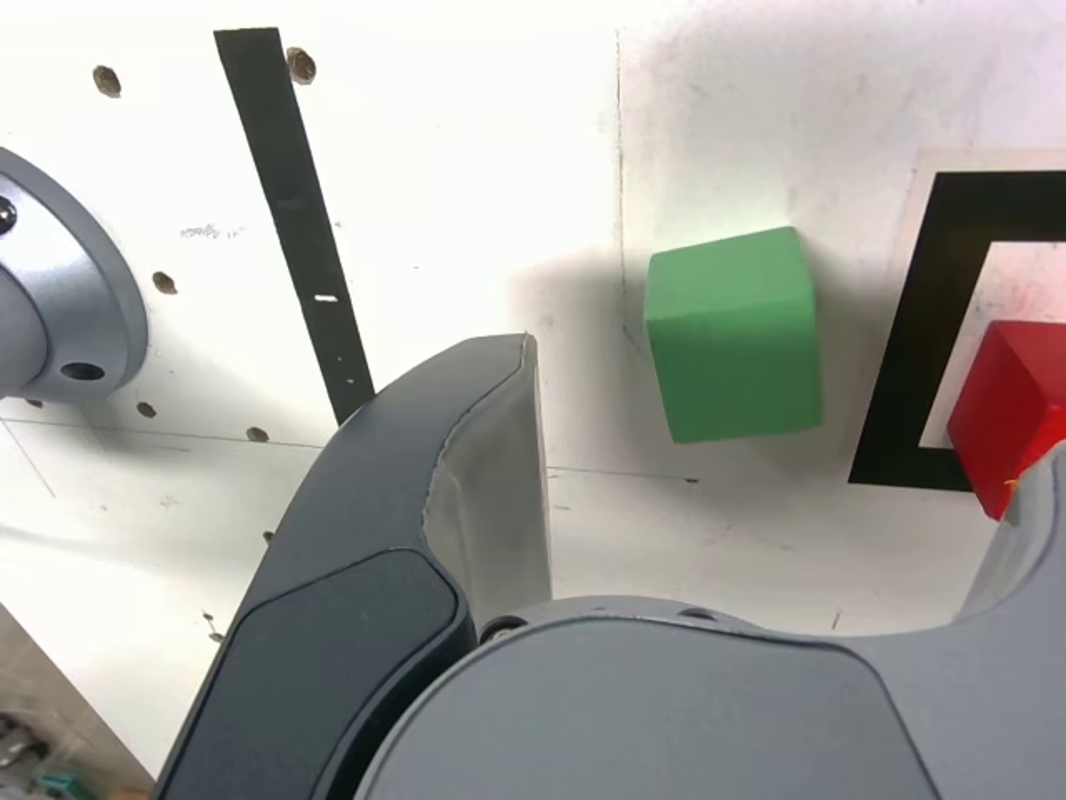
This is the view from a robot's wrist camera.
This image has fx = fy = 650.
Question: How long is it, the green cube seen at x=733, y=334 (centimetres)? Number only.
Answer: 5.5

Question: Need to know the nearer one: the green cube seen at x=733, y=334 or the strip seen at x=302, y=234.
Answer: green cube

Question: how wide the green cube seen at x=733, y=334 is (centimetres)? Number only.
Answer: 3.9

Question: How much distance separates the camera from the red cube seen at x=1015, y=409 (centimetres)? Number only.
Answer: 16.5

